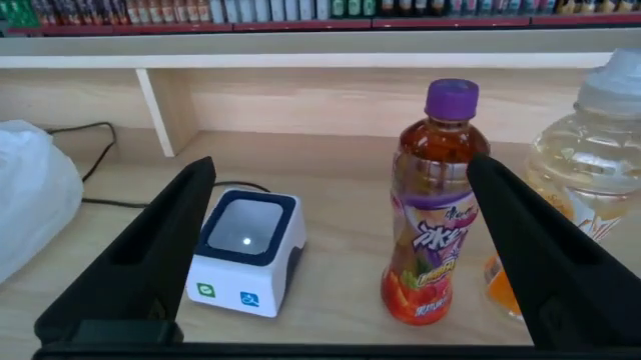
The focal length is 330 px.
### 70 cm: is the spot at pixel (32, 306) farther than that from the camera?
No

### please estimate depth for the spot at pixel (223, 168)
Close to 54 cm.

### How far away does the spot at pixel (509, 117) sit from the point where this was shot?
About 49 cm.

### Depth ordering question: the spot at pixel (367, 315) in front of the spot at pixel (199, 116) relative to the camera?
Yes

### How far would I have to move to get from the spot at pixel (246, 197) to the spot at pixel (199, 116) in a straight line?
About 31 cm, straight-line.

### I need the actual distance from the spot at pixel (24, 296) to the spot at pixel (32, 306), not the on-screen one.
Somewhere around 2 cm.

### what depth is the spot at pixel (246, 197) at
Somewhere near 36 cm.

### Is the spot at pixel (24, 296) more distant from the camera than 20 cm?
Yes

